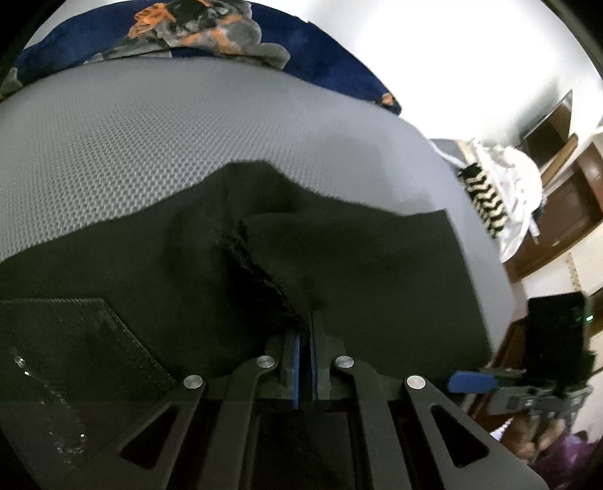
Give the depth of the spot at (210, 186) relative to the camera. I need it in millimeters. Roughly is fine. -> Close to 129mm.
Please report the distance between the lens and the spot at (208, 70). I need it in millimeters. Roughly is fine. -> The depth is 239mm.
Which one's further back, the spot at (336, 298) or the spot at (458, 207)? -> The spot at (458, 207) is more distant.
